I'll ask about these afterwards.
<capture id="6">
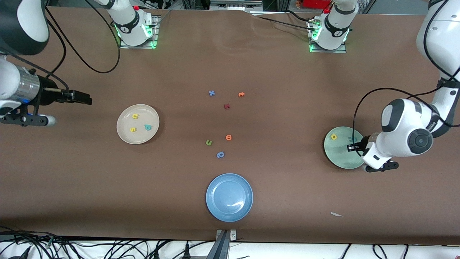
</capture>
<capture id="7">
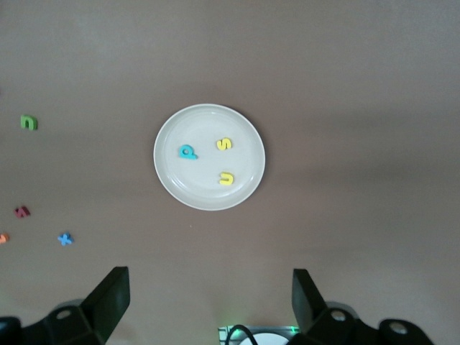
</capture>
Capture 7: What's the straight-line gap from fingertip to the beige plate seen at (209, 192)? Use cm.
Roughly 37.7 centimetres.
